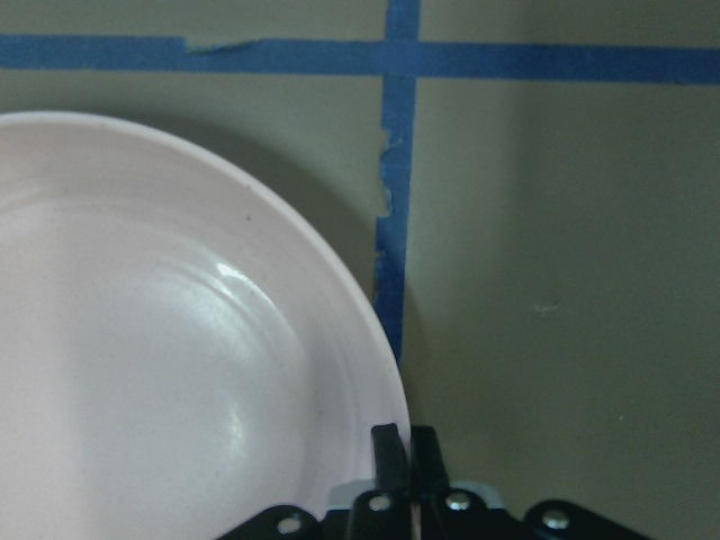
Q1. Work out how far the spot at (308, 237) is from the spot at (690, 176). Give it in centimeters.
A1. 11.6 centimeters

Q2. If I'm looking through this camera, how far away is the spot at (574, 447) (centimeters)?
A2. 17.8 centimeters

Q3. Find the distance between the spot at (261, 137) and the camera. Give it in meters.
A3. 0.160 meters

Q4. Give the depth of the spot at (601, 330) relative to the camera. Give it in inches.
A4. 6.6 inches

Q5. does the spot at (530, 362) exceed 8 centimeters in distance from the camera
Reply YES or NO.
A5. YES

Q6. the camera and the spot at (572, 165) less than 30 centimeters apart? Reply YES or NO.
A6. YES

